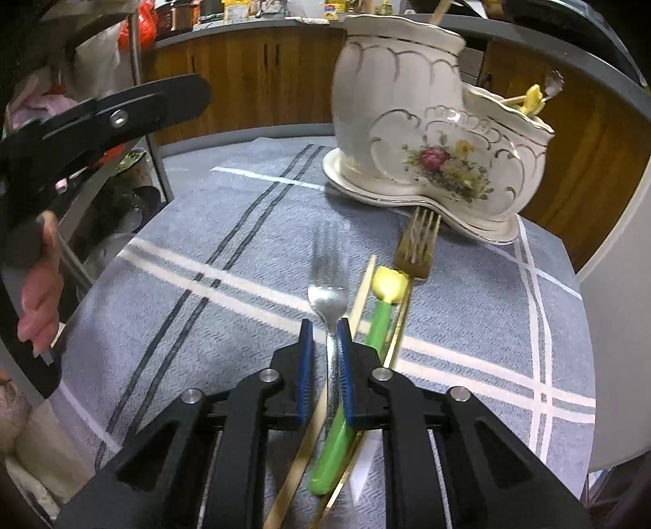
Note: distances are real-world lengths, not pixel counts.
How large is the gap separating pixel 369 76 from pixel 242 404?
17.0 cm

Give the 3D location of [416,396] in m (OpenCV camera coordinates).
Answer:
(0.028, 0.039, 0.064)

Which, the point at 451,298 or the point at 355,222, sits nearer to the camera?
the point at 451,298

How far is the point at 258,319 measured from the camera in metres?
0.14

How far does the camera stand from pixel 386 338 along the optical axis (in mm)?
130

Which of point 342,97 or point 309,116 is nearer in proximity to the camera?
point 342,97

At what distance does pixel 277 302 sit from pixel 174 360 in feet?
0.23

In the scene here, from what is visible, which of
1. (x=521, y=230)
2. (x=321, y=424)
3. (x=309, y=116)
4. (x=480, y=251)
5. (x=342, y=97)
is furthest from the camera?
(x=309, y=116)

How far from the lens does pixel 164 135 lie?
115.9cm

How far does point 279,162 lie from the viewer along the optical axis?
0.804ft

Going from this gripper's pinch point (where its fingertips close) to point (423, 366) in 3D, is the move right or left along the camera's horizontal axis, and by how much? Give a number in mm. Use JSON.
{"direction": "right", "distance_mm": 55}

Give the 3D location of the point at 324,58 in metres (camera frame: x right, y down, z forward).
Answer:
(0.009, -1.173, 1.051)

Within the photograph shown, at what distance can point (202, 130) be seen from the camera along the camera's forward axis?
4.020ft

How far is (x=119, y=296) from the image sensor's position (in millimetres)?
134

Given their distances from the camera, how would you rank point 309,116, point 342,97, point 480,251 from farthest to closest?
1. point 309,116
2. point 480,251
3. point 342,97

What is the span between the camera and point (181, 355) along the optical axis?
0.385 feet

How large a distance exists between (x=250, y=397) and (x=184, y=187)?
50.16 inches

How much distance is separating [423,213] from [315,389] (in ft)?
0.49

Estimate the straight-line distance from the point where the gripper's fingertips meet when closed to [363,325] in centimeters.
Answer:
2.4

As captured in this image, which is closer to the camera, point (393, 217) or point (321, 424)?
point (321, 424)

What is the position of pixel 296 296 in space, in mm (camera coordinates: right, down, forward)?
(-15, 18, 148)

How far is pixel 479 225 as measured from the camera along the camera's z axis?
16.3 cm

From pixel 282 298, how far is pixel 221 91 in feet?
4.83

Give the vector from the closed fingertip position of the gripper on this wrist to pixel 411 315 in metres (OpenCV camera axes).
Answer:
(0.053, -0.007, 0.015)

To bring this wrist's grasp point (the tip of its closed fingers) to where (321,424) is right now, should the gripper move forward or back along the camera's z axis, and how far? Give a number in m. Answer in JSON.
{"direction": "back", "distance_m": 0.028}

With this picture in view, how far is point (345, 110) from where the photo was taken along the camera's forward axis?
14.5cm

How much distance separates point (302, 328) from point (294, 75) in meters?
1.50
